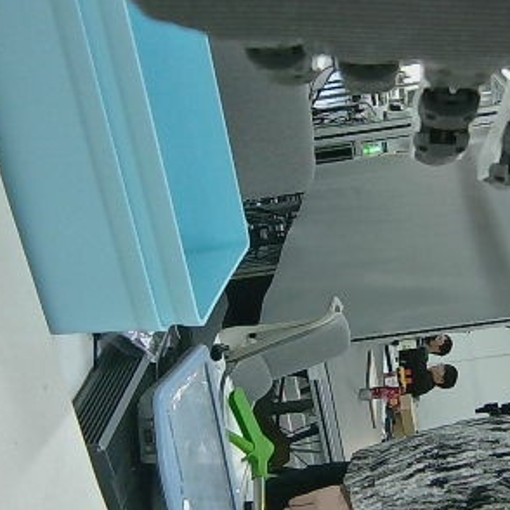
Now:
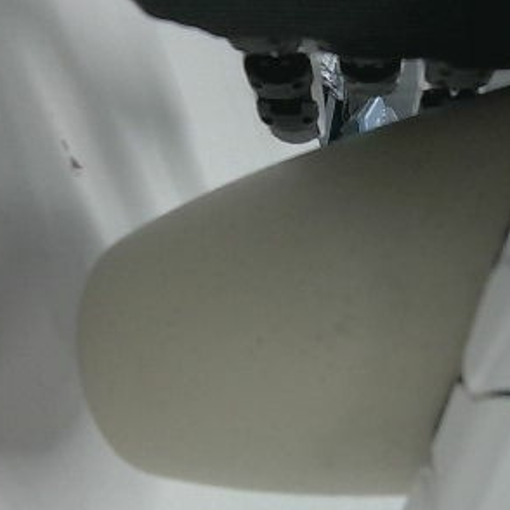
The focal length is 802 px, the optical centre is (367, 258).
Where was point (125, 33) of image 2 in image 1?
out of view
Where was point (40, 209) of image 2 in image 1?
out of view
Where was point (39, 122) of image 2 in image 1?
out of view
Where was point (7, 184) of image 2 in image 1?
out of view
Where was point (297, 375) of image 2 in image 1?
out of view
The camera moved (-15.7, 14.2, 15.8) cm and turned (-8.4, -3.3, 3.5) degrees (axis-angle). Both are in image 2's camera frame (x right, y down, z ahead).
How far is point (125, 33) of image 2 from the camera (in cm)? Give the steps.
Same point in image 1: out of view, so can't triangulate
Depth by eye ≈ 26.3 cm
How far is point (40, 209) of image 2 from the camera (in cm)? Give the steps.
Same point in image 1: out of view, so can't triangulate
Depth by eye ≈ 19.6 cm
